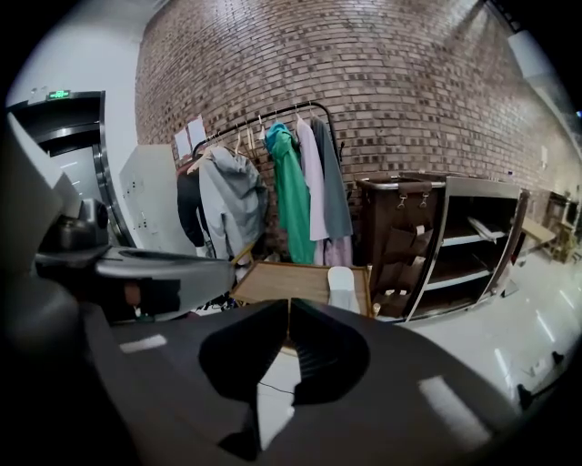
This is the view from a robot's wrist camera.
the slipper @ <343, 287> camera range:
21 inches
the table @ <277, 283> distance from viewpoint:
27 inches
the surface at <382, 125> z distance from camera:
27 inches
3D dist the slipper @ <343, 287> to the table @ <277, 283>:
13 inches
range to the surface at <405, 256>:
21 inches
